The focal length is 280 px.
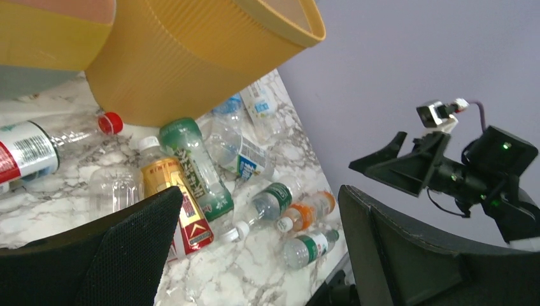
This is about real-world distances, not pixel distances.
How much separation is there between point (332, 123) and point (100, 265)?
0.882 m

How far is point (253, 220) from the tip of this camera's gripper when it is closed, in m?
0.384

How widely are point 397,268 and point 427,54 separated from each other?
2.698 ft

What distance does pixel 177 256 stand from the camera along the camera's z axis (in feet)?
1.207

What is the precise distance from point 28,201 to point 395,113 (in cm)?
82.7

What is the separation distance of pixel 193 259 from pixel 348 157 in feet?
2.021

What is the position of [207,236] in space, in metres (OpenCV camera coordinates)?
(-0.093, 0.114, 0.392)

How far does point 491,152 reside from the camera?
1.349 feet

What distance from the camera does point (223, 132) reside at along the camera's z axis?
0.516 metres

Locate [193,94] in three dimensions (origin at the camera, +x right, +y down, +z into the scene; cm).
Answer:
(-11.4, -9.0, 40.0)

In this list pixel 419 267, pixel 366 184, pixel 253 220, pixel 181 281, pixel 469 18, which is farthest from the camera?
pixel 366 184

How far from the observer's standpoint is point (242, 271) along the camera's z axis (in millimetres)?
500

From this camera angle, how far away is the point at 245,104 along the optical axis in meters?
0.699

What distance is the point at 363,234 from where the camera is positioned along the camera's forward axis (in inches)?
4.37

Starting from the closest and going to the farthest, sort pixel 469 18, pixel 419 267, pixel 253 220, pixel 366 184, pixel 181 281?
pixel 419 267 → pixel 181 281 → pixel 253 220 → pixel 469 18 → pixel 366 184

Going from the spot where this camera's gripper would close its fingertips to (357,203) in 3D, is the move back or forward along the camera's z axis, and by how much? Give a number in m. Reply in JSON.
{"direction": "back", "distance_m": 0.030}

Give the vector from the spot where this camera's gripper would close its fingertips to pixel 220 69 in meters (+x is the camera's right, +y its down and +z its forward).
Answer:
(-0.060, -0.131, 0.207)

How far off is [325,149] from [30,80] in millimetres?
781

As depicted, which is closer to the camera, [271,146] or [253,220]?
[253,220]

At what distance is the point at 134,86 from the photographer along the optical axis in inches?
14.55

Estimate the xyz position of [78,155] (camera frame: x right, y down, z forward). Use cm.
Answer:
(-26.2, -0.1, 36.8)

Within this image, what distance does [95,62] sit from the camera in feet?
1.278

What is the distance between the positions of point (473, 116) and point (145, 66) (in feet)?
2.521

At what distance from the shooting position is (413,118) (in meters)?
0.782

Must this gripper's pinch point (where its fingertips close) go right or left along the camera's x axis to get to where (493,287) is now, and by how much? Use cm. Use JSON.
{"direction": "right", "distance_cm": 4.9}

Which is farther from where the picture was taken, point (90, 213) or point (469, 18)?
point (469, 18)

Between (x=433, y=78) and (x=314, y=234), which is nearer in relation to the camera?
(x=314, y=234)
